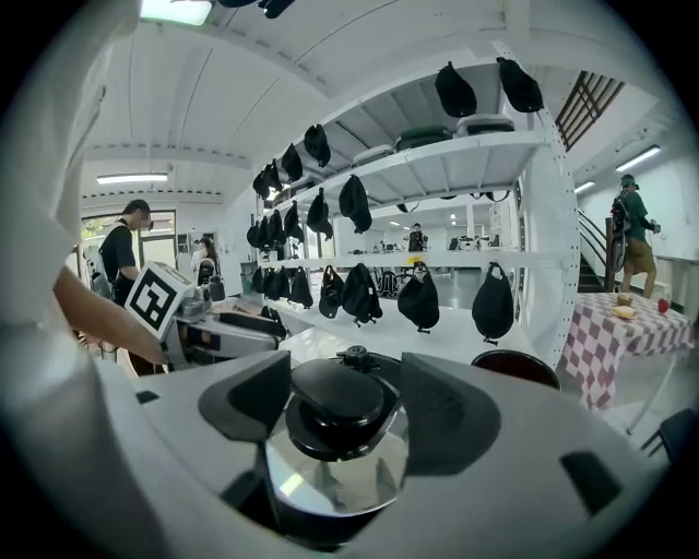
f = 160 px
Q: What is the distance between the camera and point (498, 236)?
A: Approximately 121.8 in
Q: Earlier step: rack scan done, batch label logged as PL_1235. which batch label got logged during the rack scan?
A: The batch label logged was PL_1235.
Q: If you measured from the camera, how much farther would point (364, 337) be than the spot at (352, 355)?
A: Approximately 22.0 in
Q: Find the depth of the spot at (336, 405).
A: Approximately 4.6 in
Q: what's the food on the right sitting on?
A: It's on a table covered with a red and white checkered tablecloth.
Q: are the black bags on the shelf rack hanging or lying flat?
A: Mostly hanging
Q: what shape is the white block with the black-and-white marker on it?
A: It's shaped like a cube, with a flat square marker face.
